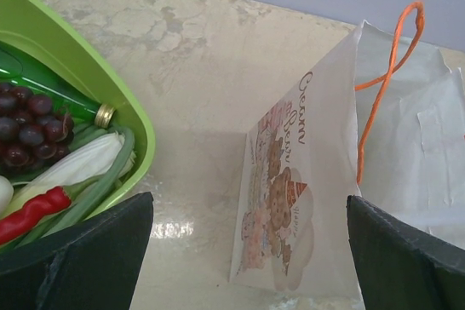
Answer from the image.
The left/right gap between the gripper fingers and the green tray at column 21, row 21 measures 10.7 in left.
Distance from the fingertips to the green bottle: 13.2 in.
